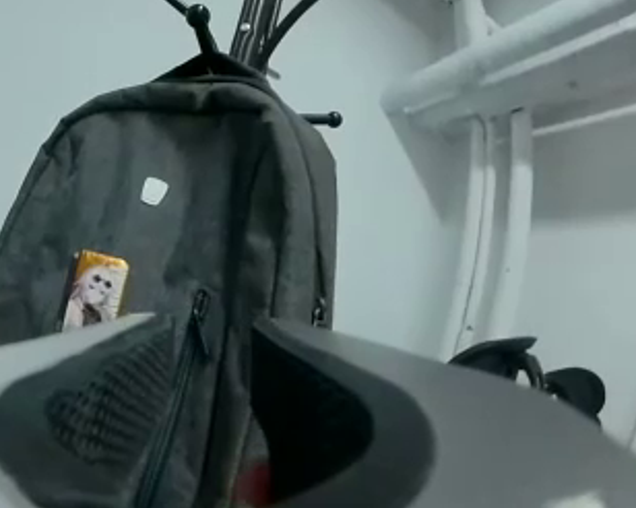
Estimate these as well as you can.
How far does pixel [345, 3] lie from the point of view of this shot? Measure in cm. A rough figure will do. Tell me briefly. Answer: Close to 127 cm.
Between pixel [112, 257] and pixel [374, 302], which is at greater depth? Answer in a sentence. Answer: That's pixel [374, 302].
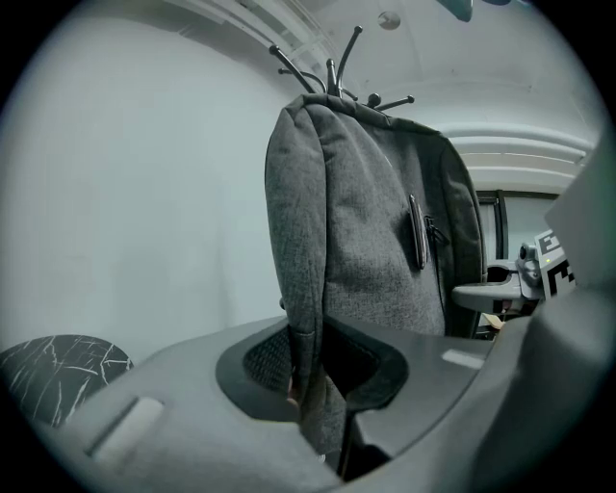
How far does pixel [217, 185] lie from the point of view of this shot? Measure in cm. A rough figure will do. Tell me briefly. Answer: Close to 71 cm.
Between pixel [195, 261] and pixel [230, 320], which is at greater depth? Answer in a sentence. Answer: That's pixel [230, 320].
